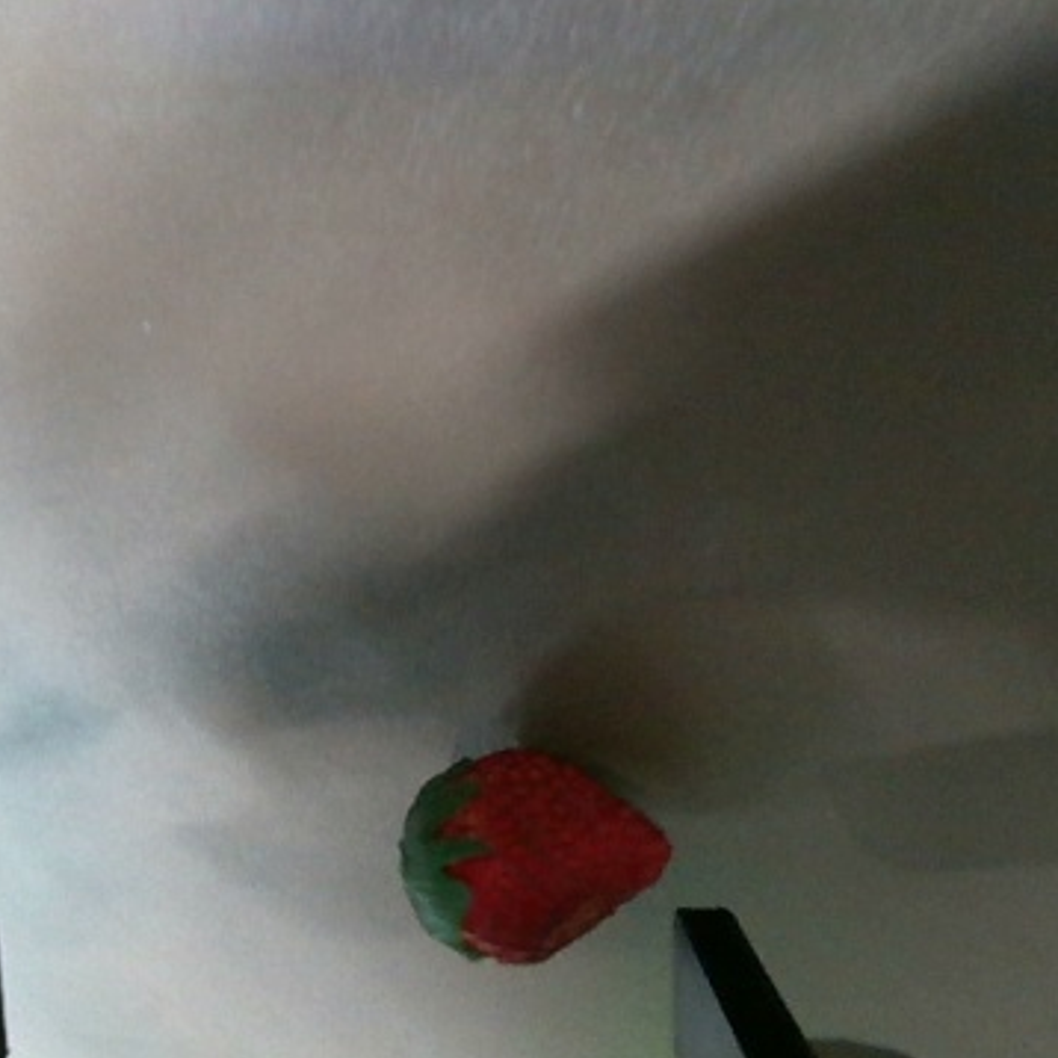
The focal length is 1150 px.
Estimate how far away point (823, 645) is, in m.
0.140
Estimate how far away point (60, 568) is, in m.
0.232
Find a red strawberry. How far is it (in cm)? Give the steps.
Pixel: (521, 852)
Opposite edges: (421, 918), (604, 787)
Size in pixels = sqrt((604 - 421)^2 + (918 - 787)^2) = 225 px
Physical size ≈ 3.4 cm
Distance = focal length * physical size / size in pixels = 1150 * 3.4 / 225 = 17.4 cm
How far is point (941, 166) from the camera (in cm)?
9.9
